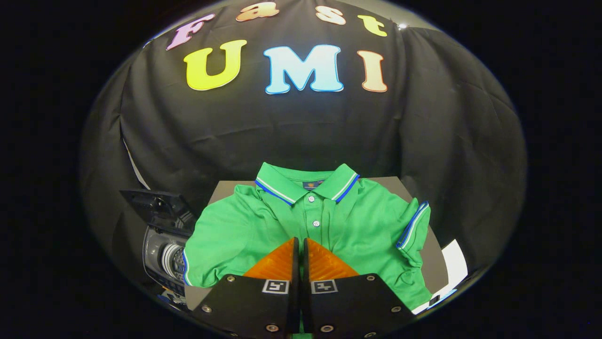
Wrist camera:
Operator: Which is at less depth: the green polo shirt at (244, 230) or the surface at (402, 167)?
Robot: The green polo shirt at (244, 230).
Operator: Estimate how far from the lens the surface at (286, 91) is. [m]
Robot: 0.601 m.
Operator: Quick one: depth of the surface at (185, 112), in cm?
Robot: 52.2 cm.
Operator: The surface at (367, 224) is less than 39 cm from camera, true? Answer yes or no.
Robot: Yes.
